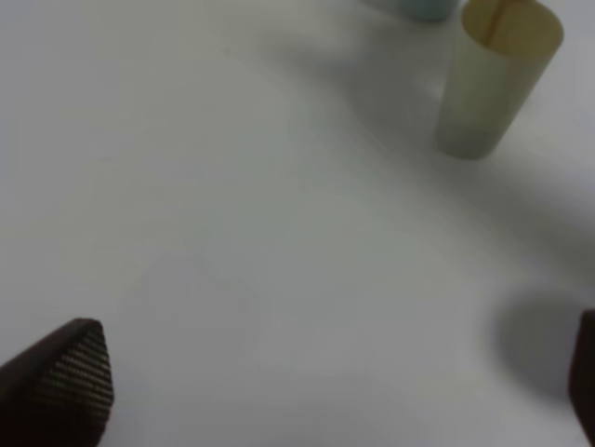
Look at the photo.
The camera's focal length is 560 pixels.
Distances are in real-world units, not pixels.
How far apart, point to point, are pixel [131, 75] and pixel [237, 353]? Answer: It's about 25.8 centimeters.
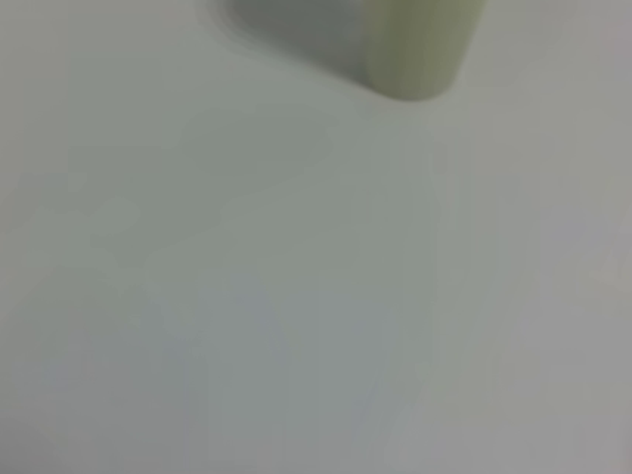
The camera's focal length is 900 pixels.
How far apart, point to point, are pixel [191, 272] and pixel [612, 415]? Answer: It's about 16.9 centimeters.
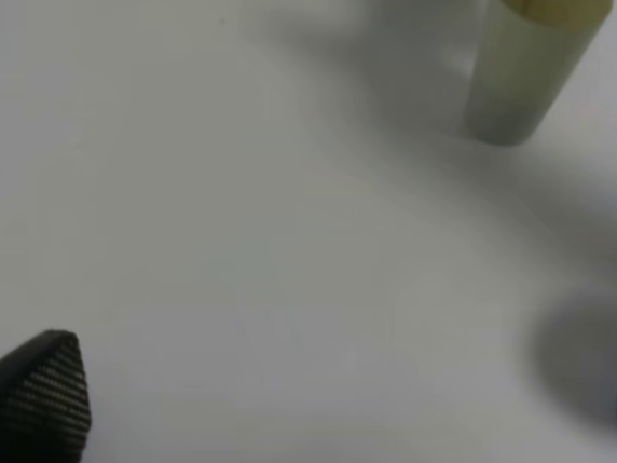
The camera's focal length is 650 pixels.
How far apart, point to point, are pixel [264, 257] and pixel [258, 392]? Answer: It's about 7.5 centimeters.
